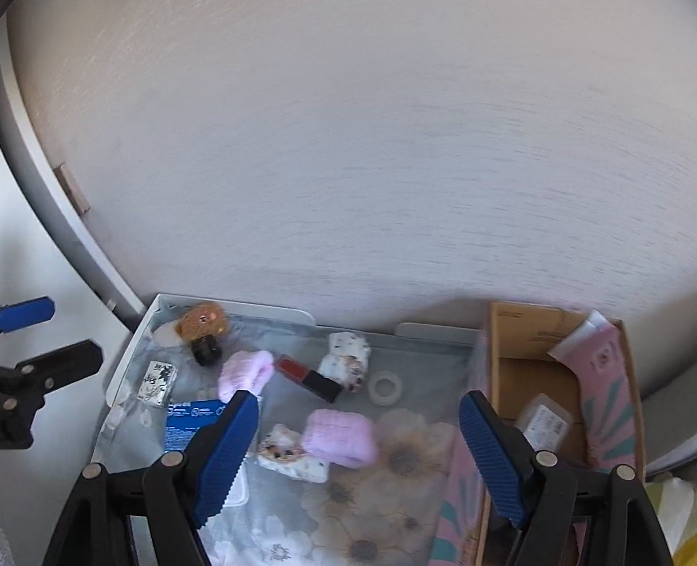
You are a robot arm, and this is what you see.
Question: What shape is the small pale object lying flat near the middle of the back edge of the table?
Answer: A ring

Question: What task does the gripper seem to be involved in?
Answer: It seems to be sorting or packing small items between the tabletop and an open box.

Question: Distance of the cardboard box seen at <521, 373> from the lens?
Answer: 12.3 inches

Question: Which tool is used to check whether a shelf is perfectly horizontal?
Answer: A spirit level

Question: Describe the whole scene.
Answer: A black gripper with blue ridged pads reaches over a grey surface printed with large flowers, set against a plain pale wall. Small items, including fluffy lilac bundles, white patterned pieces and a blue packet, are scattered on the left. An open brown box with pink patterned material around it stands on the right.

